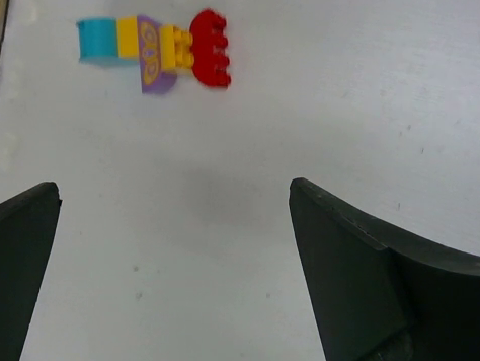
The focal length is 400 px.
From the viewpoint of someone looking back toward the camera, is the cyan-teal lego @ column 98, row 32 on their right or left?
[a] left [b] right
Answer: [b] right
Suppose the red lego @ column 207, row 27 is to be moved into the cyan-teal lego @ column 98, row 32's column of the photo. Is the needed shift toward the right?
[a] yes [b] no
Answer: [b] no
